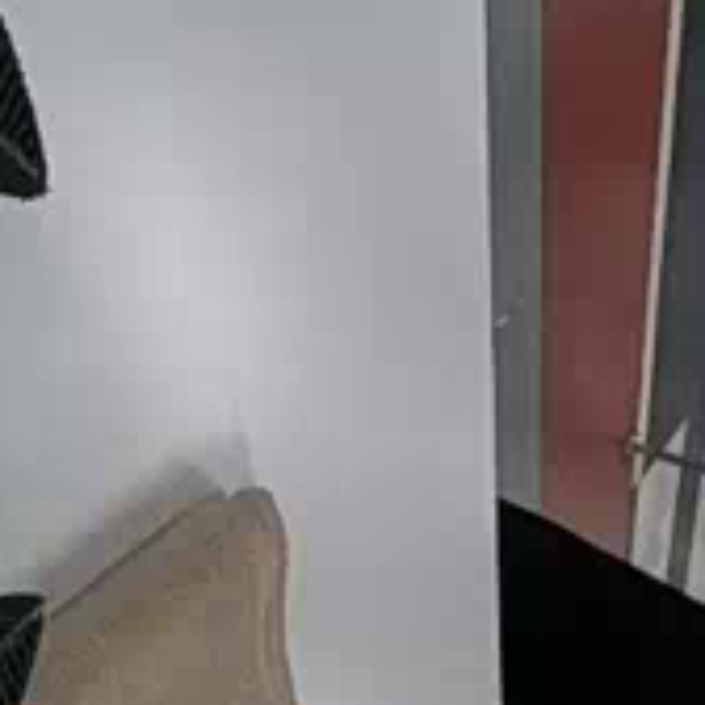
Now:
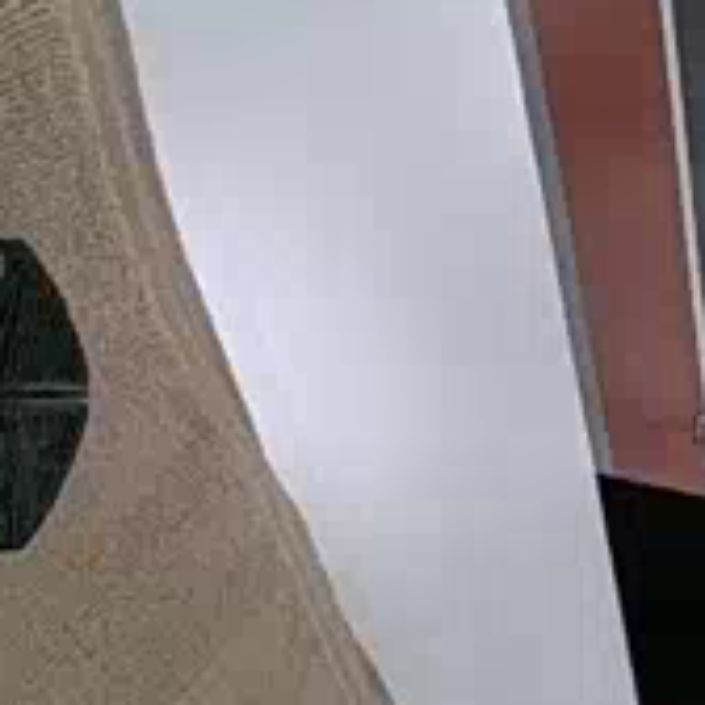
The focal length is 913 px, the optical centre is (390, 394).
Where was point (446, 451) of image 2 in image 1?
[372, 505]
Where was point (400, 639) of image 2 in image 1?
[307, 652]
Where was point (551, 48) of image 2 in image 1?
[556, 64]
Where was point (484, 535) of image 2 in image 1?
[392, 572]
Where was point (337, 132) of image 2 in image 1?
[327, 256]
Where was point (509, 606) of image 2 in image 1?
[403, 630]
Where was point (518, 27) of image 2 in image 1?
[528, 40]
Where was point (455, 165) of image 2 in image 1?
[420, 278]
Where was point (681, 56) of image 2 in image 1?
[680, 89]
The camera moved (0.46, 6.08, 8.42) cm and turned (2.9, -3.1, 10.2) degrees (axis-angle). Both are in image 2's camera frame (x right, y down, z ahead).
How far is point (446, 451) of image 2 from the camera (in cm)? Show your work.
Match in image 1: (372, 505)
Lens distortion: small
Corrected for the turn = (372, 505) rotated by (-2.9, 3.1, -10.2) degrees = (445, 549)
Parallax in y = 549 - 451 = 98 px
Pixels from centre = 549 - 394 = 155 px
Depth = (focal length · move down - pixels from centre · move ahead) / parallax = (913 · 6.08 - 155 · 8.42) / 98 = (5551.04 - 1305.1) / 98 = 4245.94 / 98 = 43.3 cm
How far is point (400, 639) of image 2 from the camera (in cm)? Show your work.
Match in image 1: (307, 652)
Lens distortion: small
Corrected for the turn = (307, 652) rotated by (-2.9, 3.1, -10.2) degrees = (407, 708)
Parallax in y = 708 - 639 = 69 px
Pixels from centre = 708 - 394 = 314 px
Depth = (focal length · move down - pixels from centre · move ahead) / parallax = (913 · 6.08 - 314 · 8.42) / 69 = (5551.04 - 2643.88) / 69 = 2907.16 / 69 = 42.1 cm
